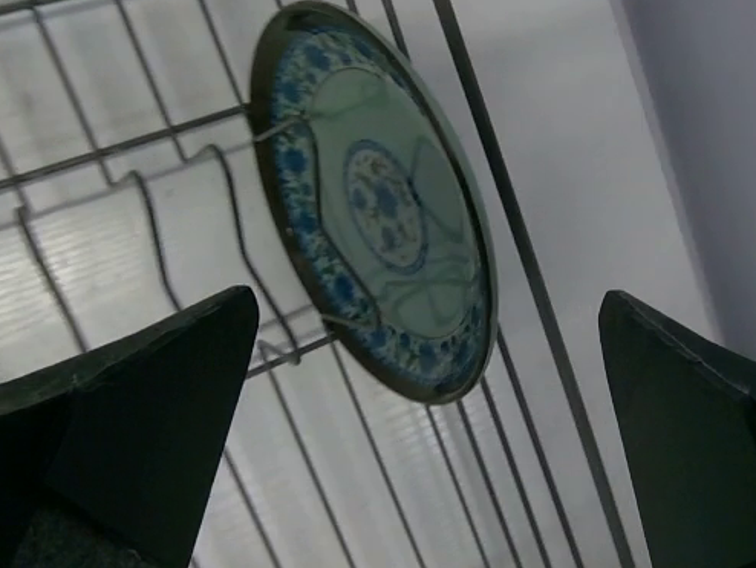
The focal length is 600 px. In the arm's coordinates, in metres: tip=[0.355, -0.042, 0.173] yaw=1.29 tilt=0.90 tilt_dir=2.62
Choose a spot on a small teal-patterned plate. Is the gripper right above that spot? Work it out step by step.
Small teal-patterned plate: pixel (378, 215)
Spot straight below the gripper: (367, 271)
Error right in the picture ≈ 0.003 m
Error up in the picture ≈ 0.023 m
Picture right, in the arm's axes = (cos(yaw), sin(yaw)) = (cos(1.29), sin(1.29)) = (0.277, 0.961)
Picture up, in the arm's axes = (-sin(yaw), cos(yaw)) = (-0.961, 0.277)
Move = error right × picture right + error up × picture up = 0.003 × (0.277, 0.961) + 0.023 × (-0.961, 0.277) = (-0.021, 0.009) m
Target = tip + move = (0.355, -0.042) + (-0.021, 0.009) = (0.334, -0.033) m
Length of the move = √((-0.021)² + 0.009²) = 0.023 m
Lined up (within 0.02 m)? 0.023 ≥ 0.02, so no
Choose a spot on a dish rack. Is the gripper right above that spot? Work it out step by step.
Dish rack: pixel (106, 201)
Spot straight below the gripper: (367, 271)
Error right in the picture ≈ -0.107 m
Error up in the picture ≈ 0.029 m
Picture right, in the arm's axes = (cos(yaw), sin(yaw)) = (cos(1.29), sin(1.29)) = (0.277, 0.961)
Picture up, in the arm's axes = (-sin(yaw), cos(yaw)) = (-0.961, 0.277)
Move = error right × picture right + error up × picture up = -0.107 × (0.277, 0.961) + 0.029 × (-0.961, 0.277) = (-0.058, -0.095) m
Target = tip + move = (0.355, -0.042) + (-0.058, -0.095) = (0.297, -0.137) m
Length of the move = √((-0.058)² + (-0.095)²) = 0.111 m
Lined up (within 0.02 m)? 0.111 ≥ 0.02, so no
